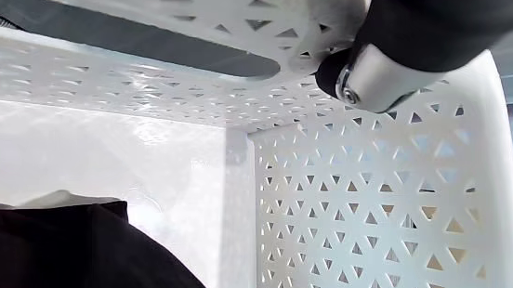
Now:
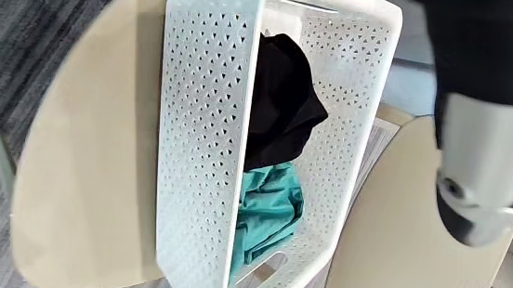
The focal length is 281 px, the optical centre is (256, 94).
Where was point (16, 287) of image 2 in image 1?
out of view
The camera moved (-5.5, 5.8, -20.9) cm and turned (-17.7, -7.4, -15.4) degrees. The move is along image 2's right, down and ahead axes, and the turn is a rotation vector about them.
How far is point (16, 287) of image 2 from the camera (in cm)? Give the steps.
Match in image 1: out of view, so can't triangulate
Depth by eye ~ 66.4 cm
